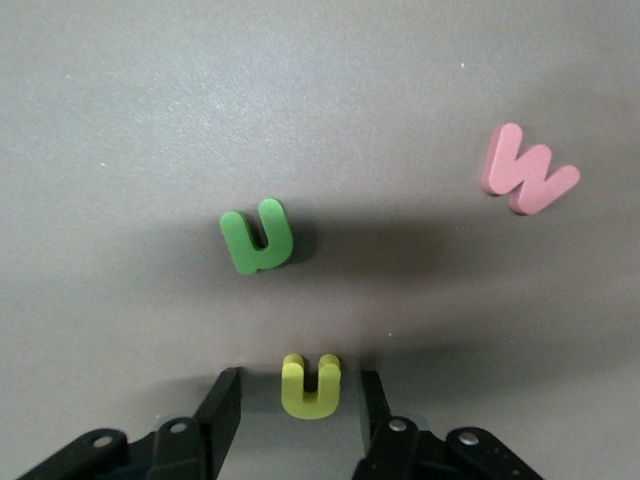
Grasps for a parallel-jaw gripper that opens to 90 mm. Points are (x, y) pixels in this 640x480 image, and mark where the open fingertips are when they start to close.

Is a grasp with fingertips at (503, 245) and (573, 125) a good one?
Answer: Yes

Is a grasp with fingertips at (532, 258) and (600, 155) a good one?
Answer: No

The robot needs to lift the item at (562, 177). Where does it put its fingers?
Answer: [[484, 226], [555, 122]]

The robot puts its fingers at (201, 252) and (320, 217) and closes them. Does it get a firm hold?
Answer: Yes

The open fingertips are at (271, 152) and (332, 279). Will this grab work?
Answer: No

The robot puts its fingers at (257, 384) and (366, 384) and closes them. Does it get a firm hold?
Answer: Yes

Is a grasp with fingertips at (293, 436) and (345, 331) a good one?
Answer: Yes

